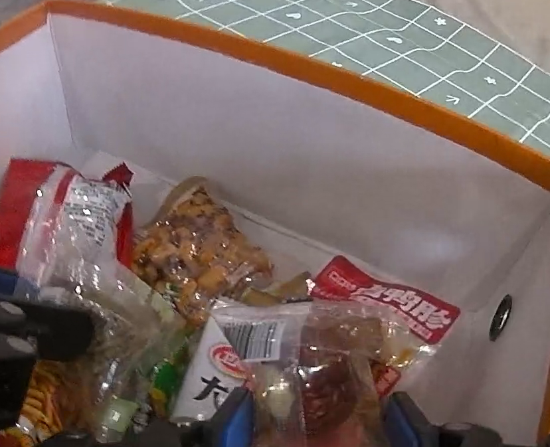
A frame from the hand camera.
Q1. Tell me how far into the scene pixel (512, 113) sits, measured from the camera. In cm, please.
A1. Around 41 cm

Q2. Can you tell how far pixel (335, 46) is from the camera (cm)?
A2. Around 45 cm

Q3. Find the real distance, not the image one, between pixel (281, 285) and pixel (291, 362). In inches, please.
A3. Around 5 in

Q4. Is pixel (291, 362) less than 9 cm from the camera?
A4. No

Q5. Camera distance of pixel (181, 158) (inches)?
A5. Around 11 in

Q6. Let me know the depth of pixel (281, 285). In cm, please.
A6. Around 25 cm

